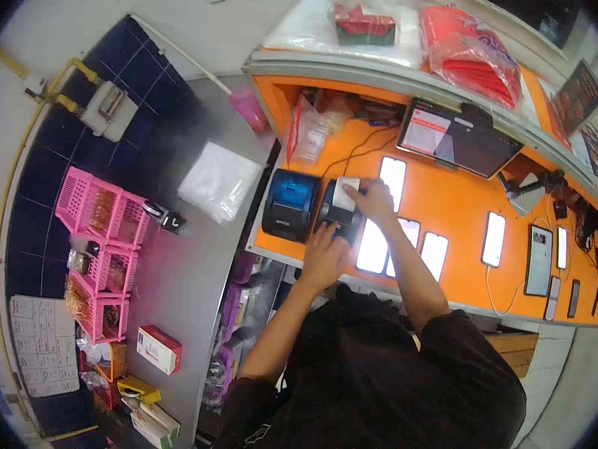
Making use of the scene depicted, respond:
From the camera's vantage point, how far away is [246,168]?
0.684 m

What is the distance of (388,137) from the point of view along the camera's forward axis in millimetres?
663

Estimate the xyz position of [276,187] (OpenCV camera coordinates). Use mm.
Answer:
(-57, -95, 592)

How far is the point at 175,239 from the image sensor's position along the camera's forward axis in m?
0.699

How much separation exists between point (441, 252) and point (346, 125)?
18.98 inches

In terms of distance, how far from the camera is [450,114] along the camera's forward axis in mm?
310

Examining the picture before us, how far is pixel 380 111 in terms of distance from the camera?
657mm

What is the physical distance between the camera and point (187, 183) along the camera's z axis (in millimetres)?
708

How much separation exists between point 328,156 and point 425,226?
1.163ft

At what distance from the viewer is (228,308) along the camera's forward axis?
1076 millimetres

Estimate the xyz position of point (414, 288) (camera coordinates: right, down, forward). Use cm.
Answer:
(21.0, 11.6, 37.0)

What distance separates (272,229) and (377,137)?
1.422ft

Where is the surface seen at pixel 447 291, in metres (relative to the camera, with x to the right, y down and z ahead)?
(0.419, 0.189, 0.533)

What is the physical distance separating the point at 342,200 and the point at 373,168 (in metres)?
0.195

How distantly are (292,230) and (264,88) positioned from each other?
35.7 centimetres

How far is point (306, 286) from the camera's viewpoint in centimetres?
43.0

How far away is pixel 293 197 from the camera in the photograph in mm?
576

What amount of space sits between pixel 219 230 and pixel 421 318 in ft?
1.905
